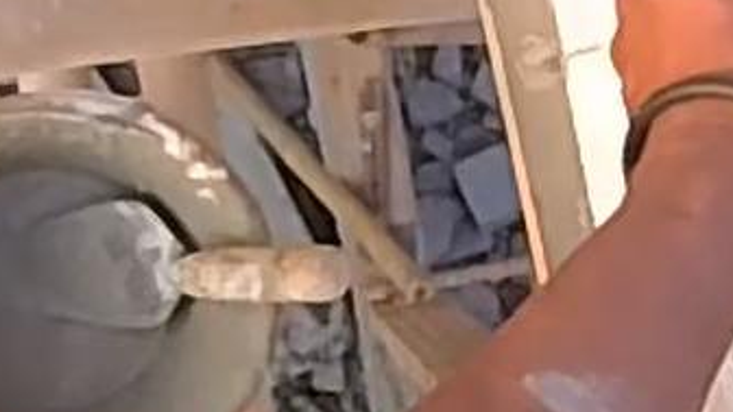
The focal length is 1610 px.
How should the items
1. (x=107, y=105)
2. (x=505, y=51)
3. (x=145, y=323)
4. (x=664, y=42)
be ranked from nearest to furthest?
(x=664, y=42)
(x=505, y=51)
(x=107, y=105)
(x=145, y=323)

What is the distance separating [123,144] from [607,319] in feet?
2.395

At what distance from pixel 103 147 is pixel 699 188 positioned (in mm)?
722

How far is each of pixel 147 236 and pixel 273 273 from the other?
0.453 ft

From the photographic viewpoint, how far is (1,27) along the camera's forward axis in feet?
2.403

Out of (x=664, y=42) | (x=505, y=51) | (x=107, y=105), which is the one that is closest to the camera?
(x=664, y=42)

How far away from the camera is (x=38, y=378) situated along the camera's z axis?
3.962 ft

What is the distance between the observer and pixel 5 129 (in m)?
1.036

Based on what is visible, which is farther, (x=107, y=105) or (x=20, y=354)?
(x=20, y=354)

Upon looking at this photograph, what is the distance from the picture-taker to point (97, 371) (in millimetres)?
1224

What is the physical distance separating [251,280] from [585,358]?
26.28 inches

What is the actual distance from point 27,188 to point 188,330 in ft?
0.510

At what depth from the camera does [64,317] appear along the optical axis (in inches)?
46.96

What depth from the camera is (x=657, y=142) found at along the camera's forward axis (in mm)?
439

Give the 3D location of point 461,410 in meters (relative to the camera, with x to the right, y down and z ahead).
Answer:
(0.021, 0.046, 0.364)

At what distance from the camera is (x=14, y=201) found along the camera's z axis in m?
1.154

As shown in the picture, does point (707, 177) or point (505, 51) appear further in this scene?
point (505, 51)

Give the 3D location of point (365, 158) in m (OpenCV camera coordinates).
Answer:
(-0.002, -0.078, 2.630)

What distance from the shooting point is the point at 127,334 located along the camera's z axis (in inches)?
48.44

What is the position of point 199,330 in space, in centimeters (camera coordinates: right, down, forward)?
(-11.6, 8.6, 113.2)

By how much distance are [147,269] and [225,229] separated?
0.086 metres

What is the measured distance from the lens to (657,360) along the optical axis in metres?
0.380

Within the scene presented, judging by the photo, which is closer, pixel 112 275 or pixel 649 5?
pixel 649 5
